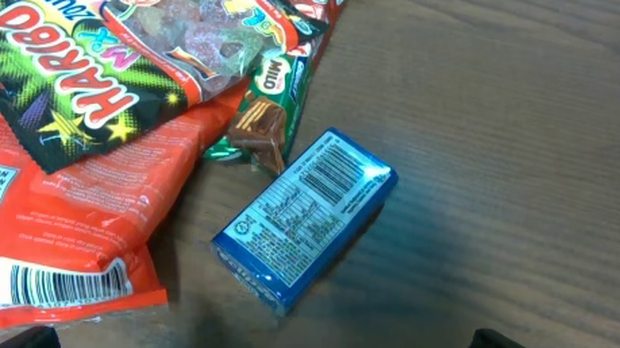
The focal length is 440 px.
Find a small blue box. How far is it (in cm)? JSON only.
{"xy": [285, 238], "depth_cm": 17.0}
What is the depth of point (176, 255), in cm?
19.0
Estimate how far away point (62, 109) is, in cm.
17.4
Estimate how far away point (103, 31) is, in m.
0.207
